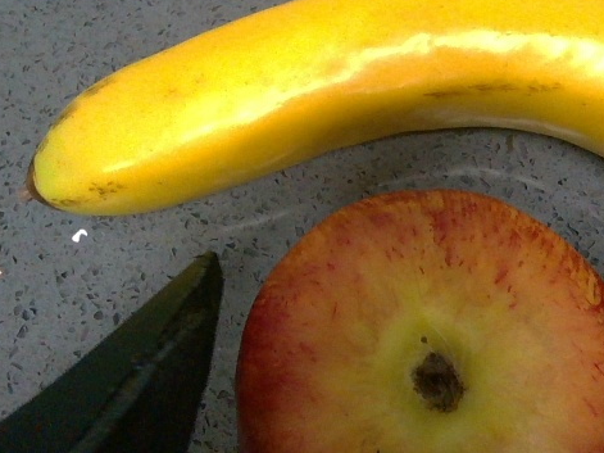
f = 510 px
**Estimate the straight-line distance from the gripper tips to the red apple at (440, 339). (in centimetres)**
Roughly 3.4 centimeters

